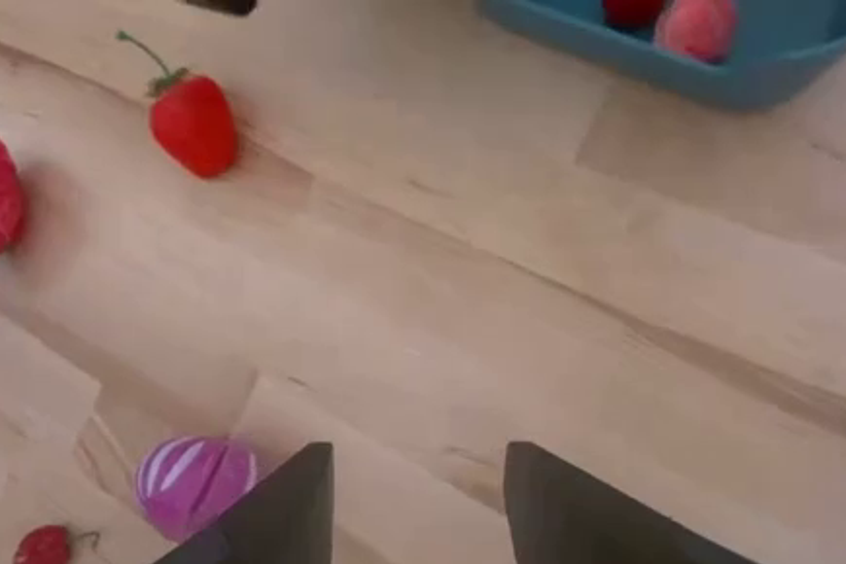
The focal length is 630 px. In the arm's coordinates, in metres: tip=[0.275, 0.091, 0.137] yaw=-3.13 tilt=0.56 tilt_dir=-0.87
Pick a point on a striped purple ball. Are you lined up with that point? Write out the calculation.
Striped purple ball: at (195, 479)
Going straight down, the gripper lands at: (539, 424)
Gap right in the image ~ -0.127 m
Gap up in the image ~ -0.022 m
Image right, in the arm's axes = (cos(yaw), sin(yaw)) = (cos(-3.13), sin(-3.13)) = (-1.000, -0.012)
Image up, in the arm's axes = (-sin(yaw), cos(yaw)) = (0.012, -1.000)
Move = gap right * image right + gap up * image up = -0.127 * (-1.000, -0.012) + (-0.022) * (0.012, -1.000) = (0.127, 0.024) m
New position = tip + move = (0.275, 0.091) + (0.127, 0.024) = (0.402, 0.115) m
Length of the move = sqrt(0.127**2 + 0.024**2) = 0.129 m
Lined up (within 0.02 m)? 0.129 >= 0.02, so no
